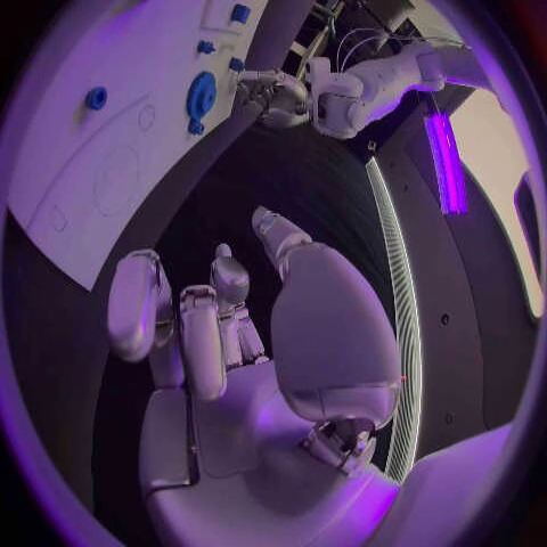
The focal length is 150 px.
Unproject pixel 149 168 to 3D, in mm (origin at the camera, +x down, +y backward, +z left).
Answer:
(-108, -143, 155)

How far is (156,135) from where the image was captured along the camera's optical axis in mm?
124

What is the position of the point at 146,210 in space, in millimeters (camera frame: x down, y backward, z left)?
(-78, -184, 193)

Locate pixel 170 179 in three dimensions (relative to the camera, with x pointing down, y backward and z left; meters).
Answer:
(-0.131, -0.216, 0.175)

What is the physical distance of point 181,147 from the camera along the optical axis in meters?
0.190

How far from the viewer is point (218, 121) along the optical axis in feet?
0.830

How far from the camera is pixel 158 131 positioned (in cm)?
12.4

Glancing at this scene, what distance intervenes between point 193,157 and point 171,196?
7.8 centimetres

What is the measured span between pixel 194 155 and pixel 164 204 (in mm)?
101

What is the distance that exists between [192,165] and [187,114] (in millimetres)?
122

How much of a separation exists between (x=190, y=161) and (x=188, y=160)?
1.2 centimetres

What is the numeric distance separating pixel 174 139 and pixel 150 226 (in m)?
0.124

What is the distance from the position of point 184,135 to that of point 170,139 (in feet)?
0.110

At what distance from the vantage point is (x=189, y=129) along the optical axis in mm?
177

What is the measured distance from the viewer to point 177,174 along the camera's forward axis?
0.231 m

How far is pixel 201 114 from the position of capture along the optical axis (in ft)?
0.552

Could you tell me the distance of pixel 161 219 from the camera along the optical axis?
0.240 meters

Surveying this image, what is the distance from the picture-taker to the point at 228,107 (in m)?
0.257
